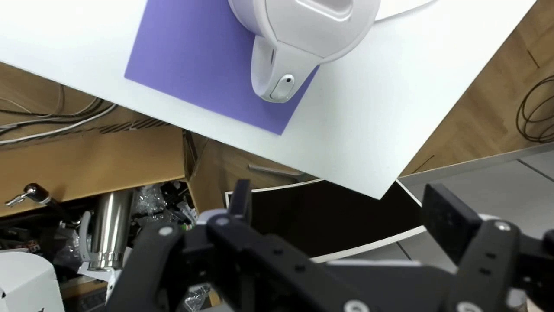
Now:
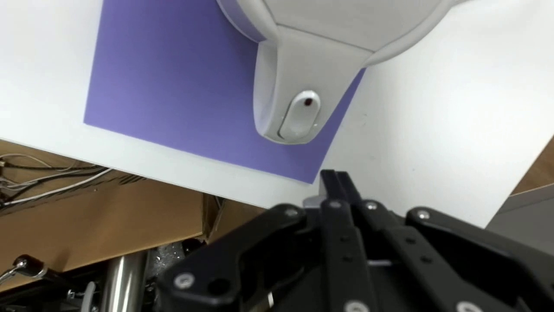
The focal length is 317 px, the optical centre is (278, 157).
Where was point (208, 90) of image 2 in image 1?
[215, 62]
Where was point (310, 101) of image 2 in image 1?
[289, 80]
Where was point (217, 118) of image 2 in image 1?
[219, 83]
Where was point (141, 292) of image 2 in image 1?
[128, 225]
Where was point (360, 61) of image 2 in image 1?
[316, 62]
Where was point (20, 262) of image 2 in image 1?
[30, 189]
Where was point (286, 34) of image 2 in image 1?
[281, 45]
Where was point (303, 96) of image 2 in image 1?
[286, 77]
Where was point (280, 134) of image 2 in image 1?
[271, 96]
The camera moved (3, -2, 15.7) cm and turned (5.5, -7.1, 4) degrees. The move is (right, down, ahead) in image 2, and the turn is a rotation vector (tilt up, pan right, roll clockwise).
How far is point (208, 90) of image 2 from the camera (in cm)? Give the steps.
Match in image 1: (215, 62)
Lens distortion: small
Without the rotation = (215, 62) rotated by (-5.5, 7.1, -4) degrees = (251, 99)
Disparity in x = 251 − 208 = 43 px
Pixels from centre = 251 − 278 = -27 px
Depth = (focal length × move right − pixels from centre × move ahead) ÷ disparity = (317 × 3 − (-27) × 15.7) ÷ 43 = (951 − (-423.9)) ÷ 43 = 1374.9 ÷ 43 = 32.0 cm
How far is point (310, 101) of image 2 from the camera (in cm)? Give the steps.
Match in image 1: (289, 80)
Lens distortion: small
Without the rotation = (289, 80) rotated by (-5.5, 7.1, -4) degrees = (324, 109)
Disparity in x = 324 − 310 = 14 px
Pixels from centre = 324 − 278 = 46 px
Depth = (focal length × move right − pixels from centre × move ahead) ÷ disparity = (317 × 3 − 46 × 15.7) ÷ 14 = (951 − 722.2) ÷ 14 = 228.8 ÷ 14 = 16.3 cm
